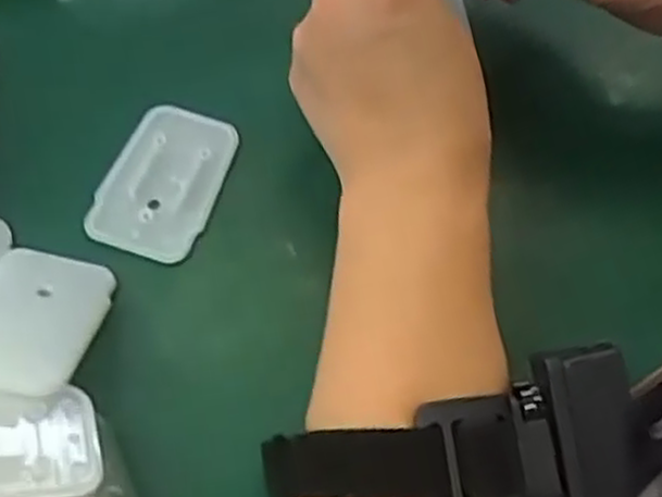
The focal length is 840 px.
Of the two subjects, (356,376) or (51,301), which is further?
(51,301)

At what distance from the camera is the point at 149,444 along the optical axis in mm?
303

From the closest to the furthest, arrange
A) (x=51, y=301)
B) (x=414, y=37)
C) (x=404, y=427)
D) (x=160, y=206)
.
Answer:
(x=404, y=427)
(x=414, y=37)
(x=51, y=301)
(x=160, y=206)

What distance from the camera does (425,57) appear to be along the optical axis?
281 millimetres

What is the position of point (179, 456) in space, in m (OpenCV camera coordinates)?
(-0.053, 0.073, 0.304)

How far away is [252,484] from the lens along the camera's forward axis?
1.013 feet

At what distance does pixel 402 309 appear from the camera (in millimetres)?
266

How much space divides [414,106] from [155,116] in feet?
0.424

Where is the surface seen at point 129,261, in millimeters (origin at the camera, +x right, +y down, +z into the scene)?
(-79, 5, 332)

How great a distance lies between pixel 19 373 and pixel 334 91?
0.143 metres

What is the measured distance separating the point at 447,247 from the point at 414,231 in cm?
1.2

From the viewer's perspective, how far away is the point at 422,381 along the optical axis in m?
0.256

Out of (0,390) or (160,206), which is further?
(160,206)

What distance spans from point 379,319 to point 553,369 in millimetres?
60

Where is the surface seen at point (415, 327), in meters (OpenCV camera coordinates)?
(0.026, 0.024, 0.262)

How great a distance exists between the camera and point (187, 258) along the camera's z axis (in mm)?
335

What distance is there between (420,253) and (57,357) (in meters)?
0.130

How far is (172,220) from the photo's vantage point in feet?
1.121

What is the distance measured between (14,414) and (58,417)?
13 mm

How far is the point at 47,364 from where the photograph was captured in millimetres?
291

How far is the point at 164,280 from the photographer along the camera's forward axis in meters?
0.330

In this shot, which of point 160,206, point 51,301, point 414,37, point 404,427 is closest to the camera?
point 404,427

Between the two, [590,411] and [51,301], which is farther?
[51,301]
